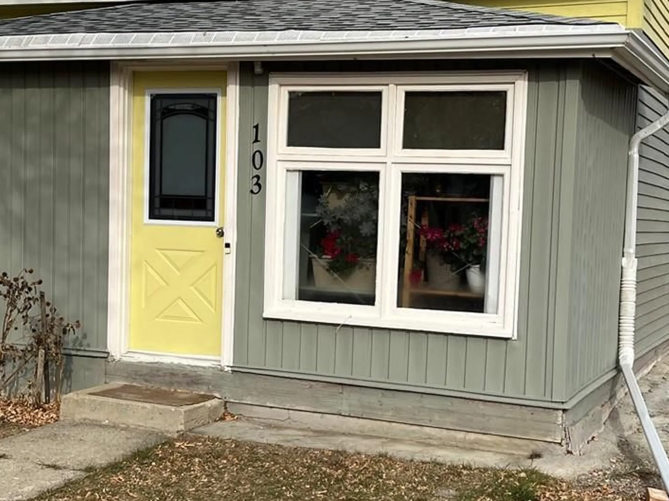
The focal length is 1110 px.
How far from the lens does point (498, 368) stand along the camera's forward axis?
6721 millimetres

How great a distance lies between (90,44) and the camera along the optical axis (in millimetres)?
7104

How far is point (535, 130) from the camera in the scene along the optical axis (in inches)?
258

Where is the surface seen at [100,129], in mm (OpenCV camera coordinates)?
(-1609, -833, 7653)

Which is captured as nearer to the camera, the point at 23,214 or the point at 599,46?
the point at 599,46

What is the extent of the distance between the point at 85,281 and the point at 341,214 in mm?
1950

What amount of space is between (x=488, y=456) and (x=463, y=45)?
2.38 metres

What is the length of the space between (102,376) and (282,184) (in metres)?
1.94

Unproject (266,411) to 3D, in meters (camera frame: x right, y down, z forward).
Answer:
(-0.45, 1.07, 7.33)

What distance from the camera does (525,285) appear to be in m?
6.64

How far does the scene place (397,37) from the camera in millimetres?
6406

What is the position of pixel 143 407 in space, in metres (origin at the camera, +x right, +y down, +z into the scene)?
(-1.22, 1.01, 7.06)

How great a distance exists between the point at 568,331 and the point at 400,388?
3.67 feet

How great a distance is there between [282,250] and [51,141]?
75.4 inches

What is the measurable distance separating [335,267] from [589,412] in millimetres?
1932

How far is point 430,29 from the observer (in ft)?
21.2

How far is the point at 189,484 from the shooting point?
583cm

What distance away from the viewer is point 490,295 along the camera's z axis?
677cm

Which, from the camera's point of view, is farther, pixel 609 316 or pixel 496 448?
pixel 609 316

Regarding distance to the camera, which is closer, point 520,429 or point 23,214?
point 520,429

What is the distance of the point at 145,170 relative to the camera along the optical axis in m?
7.64
